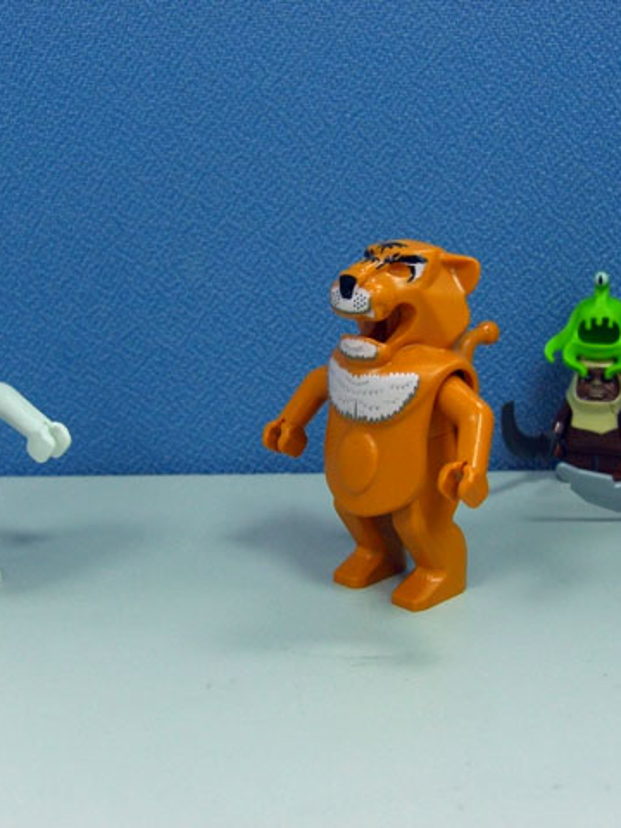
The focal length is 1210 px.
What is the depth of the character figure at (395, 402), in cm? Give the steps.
Edges: (430, 243), (346, 587)
Real span ~ 7.4 cm
Apparent span = sqrt((430 - 346)**2 + (587 - 243)**2) = 354 px
Distance from the camera = focal length * real span / apparent span = 1210 * 7.4 / 354 = 25.3 cm
